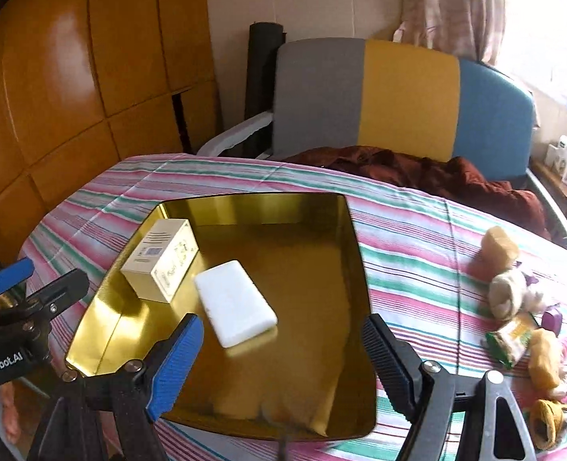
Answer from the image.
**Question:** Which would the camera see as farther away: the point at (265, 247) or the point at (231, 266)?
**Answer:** point at (265, 247)

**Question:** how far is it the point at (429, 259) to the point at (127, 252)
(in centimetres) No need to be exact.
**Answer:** 40

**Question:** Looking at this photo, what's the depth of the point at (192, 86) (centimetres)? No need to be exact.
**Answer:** 110

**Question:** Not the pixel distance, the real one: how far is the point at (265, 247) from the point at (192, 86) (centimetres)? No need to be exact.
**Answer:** 122

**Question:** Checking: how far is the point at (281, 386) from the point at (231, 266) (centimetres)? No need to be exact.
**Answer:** 14

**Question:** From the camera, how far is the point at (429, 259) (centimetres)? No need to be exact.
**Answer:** 29

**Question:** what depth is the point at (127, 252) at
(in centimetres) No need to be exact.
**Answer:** 26

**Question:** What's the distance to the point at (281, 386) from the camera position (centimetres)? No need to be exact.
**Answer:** 18

